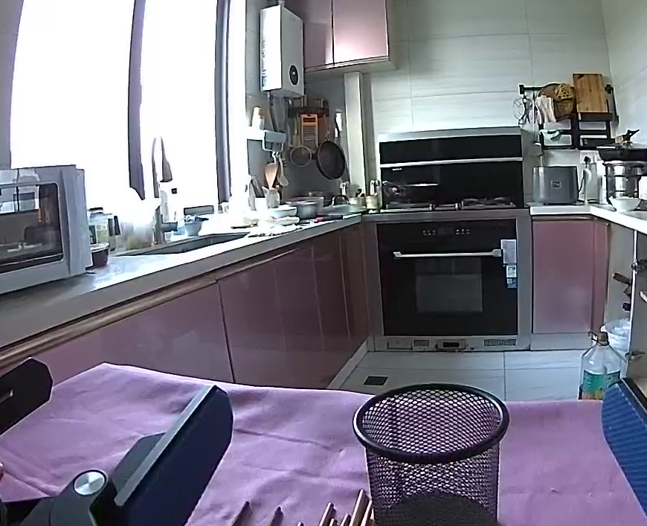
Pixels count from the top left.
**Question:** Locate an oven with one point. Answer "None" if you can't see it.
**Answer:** [448, 278]

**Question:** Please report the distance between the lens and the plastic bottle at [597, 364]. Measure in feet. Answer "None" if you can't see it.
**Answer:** about 4.8 ft

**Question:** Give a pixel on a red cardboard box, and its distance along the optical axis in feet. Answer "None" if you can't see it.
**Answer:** None

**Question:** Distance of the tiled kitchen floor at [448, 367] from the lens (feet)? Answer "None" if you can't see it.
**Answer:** about 7.1 ft

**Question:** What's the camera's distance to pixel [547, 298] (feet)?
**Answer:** about 7.0 ft

